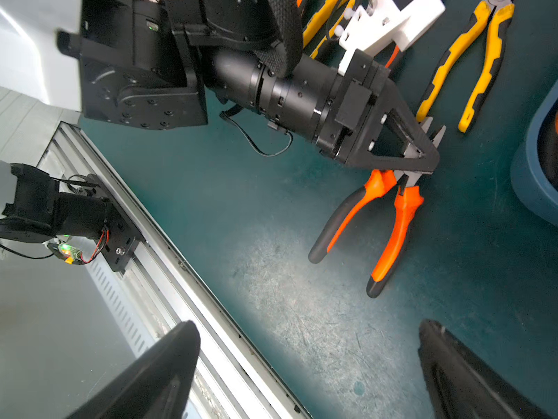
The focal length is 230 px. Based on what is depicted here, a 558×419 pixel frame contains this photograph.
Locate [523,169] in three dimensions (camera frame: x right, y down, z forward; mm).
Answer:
(184, -28, 159)

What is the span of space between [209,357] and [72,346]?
28.8 centimetres

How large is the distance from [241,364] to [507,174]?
1.093ft

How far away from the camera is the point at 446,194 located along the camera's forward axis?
215 millimetres

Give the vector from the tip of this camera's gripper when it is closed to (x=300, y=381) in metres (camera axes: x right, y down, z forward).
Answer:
(0.010, 0.119, 0.154)

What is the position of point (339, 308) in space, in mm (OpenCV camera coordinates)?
(65, 96, 243)

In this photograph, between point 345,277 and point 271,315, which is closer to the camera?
point 345,277

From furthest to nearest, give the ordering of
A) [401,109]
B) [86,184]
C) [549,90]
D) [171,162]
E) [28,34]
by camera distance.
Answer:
[86,184], [171,162], [549,90], [401,109], [28,34]

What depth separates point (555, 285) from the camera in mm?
169

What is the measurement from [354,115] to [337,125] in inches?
0.55

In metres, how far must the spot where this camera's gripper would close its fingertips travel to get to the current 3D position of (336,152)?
0.124

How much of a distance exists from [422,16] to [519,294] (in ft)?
0.768

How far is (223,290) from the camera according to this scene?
0.314 meters

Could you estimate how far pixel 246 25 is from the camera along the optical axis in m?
0.148

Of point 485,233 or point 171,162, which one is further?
point 171,162

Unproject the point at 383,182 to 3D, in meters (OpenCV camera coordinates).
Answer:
(0.105, -0.026, 0.227)

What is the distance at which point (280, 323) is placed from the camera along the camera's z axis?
0.886 ft

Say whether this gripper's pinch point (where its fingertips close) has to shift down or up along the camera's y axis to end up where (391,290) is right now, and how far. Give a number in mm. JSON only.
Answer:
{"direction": "down", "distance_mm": 25}

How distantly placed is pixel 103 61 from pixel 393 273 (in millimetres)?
268

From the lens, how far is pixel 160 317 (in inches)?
13.83

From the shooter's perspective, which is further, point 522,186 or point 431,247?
point 431,247

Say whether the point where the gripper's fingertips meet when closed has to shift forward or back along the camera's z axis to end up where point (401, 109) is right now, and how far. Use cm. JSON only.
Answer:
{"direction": "forward", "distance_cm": 7.2}

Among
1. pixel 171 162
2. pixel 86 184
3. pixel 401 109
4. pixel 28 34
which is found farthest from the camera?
pixel 86 184

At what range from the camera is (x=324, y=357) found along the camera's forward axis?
242 mm

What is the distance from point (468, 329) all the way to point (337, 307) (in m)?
0.116

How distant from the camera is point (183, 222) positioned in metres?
0.368

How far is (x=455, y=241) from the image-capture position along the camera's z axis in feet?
0.674
